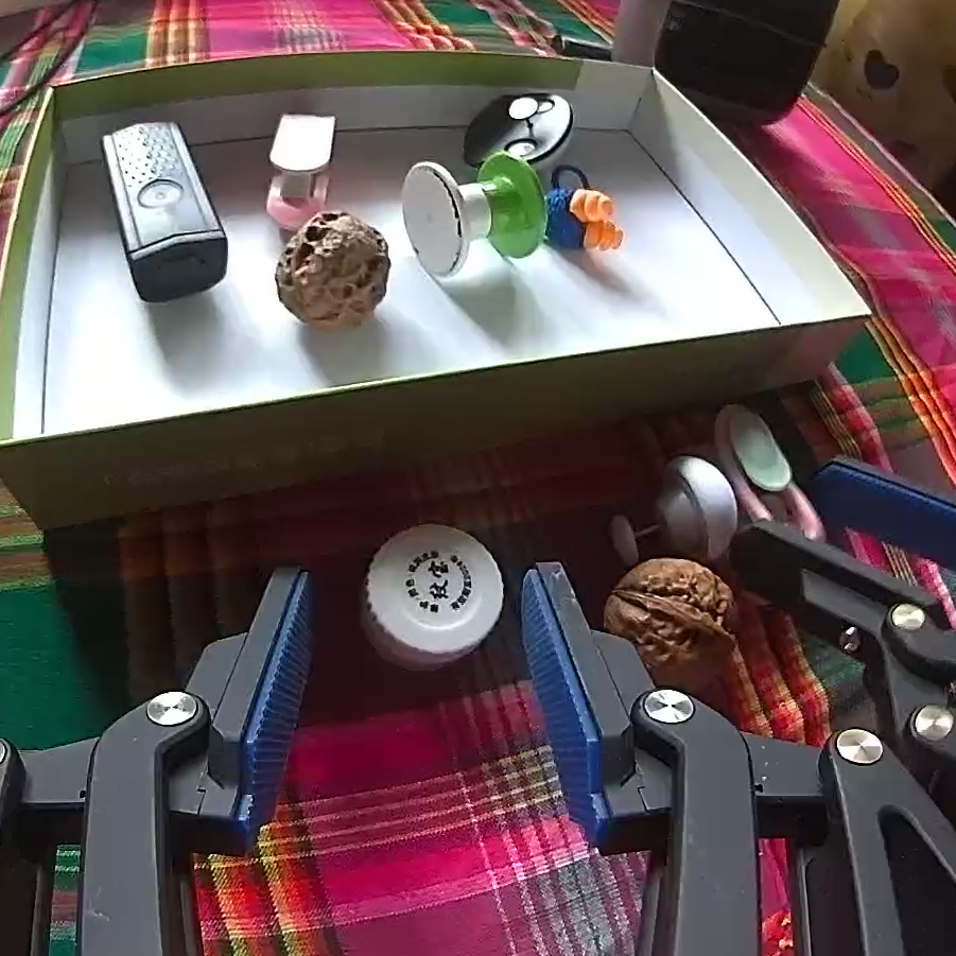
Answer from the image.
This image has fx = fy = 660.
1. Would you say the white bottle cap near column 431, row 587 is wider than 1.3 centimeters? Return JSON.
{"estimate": true}
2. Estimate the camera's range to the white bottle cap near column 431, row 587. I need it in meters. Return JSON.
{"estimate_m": 0.121}
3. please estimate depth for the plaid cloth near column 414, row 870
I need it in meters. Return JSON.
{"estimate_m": 0.104}
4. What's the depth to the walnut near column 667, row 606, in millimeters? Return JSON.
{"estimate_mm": 122}
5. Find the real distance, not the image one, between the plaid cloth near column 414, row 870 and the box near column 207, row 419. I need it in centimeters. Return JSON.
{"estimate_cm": 9.6}
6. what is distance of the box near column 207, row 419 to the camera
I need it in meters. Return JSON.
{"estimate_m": 0.115}
